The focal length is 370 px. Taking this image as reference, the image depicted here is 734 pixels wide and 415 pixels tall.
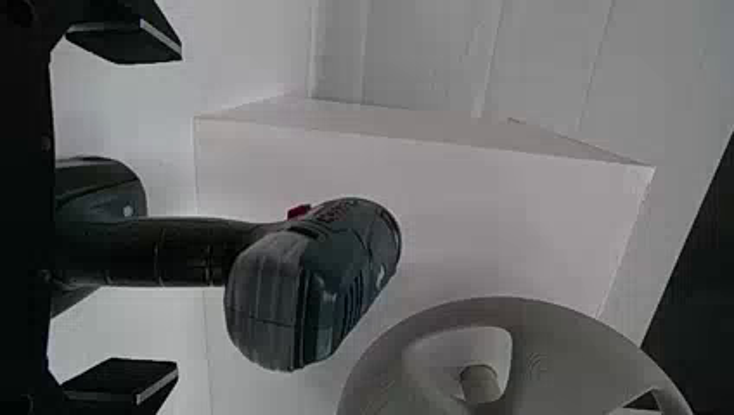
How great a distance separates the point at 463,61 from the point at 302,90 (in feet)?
1.217

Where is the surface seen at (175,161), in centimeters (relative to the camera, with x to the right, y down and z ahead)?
(-15.8, -4.0, 30.8)

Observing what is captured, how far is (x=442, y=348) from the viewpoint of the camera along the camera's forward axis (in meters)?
0.394

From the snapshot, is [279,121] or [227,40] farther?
[227,40]

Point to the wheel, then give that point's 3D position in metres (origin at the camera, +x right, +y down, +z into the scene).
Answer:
[553,355], at (0.131, 0.102, 0.260)

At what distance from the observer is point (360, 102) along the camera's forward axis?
0.880 metres

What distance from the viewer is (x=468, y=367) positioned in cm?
40.1

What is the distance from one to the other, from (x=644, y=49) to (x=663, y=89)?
105mm

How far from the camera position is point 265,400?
1.407ft

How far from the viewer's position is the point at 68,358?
0.218 metres

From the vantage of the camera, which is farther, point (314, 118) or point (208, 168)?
point (314, 118)

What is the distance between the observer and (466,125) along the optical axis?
464 mm

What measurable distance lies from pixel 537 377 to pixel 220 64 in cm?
39.5

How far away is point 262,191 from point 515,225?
0.235 meters

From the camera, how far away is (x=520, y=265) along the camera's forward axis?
1.174ft

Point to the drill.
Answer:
(186, 249)

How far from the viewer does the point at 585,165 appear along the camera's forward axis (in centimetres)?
32.3

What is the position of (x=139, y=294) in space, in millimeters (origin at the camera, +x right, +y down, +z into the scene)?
(-171, 64, 280)

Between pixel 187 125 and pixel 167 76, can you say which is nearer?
pixel 167 76
